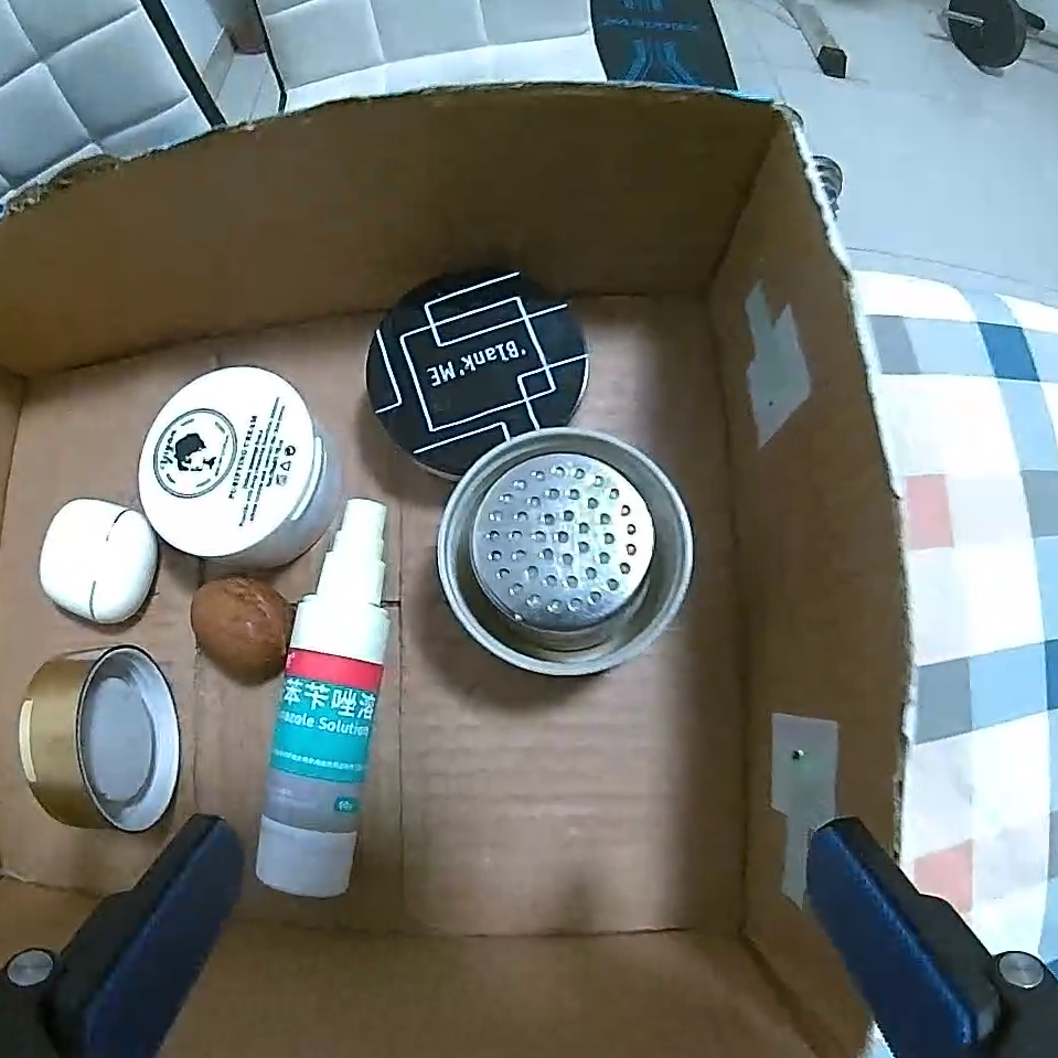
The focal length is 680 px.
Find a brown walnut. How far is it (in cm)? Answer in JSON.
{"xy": [243, 629], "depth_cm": 24.7}
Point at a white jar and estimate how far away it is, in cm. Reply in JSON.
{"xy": [232, 463], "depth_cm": 23.4}
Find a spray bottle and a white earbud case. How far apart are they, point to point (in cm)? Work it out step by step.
Spray bottle: at (326, 717), depth ≈ 22.7 cm
White earbud case: at (96, 559), depth ≈ 24.7 cm
Gap across the image ≈ 12.7 cm
Depth gap = 24.7 - 22.7 = 2.0 cm
Straight-line distance = √(gap across the image² + depth gap²) = √(12.7² + 2.0²) = 12.9 cm
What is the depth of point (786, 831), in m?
0.20
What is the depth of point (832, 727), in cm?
16.7
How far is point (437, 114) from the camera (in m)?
0.16
